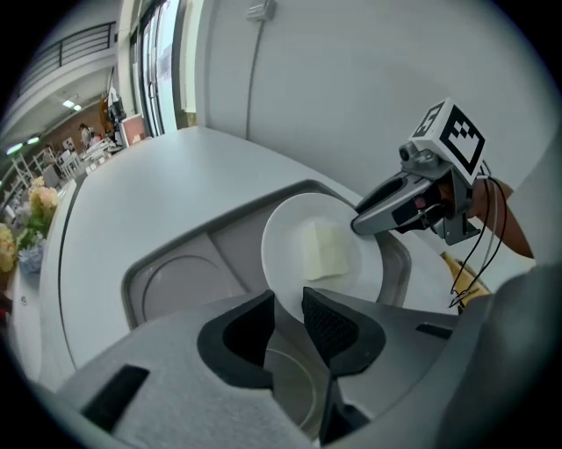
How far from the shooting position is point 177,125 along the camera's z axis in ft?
3.510

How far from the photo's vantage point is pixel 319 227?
149 mm

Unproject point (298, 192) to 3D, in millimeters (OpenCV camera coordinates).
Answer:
(23, -52, 212)

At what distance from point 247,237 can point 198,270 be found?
0.062m

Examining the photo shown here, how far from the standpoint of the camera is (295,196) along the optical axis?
5.88 inches

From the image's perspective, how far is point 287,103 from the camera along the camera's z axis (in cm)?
35.7

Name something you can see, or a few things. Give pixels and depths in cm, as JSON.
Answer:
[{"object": "white plate", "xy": [278, 229], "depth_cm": 13.6}, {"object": "food", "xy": [328, 253], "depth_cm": 13.9}]

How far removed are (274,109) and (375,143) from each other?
360 millimetres

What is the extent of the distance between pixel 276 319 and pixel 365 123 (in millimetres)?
481

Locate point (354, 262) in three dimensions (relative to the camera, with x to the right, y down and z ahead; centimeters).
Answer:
(8.4, 4.6, 14.5)

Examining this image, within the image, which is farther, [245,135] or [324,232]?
[245,135]

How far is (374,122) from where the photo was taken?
0.273 meters

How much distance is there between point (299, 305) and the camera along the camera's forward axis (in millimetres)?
115

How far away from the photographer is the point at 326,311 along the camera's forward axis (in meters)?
0.075

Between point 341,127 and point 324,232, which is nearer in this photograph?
point 324,232

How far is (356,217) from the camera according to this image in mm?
156

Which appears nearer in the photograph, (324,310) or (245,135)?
(324,310)

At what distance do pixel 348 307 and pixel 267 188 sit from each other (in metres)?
0.216
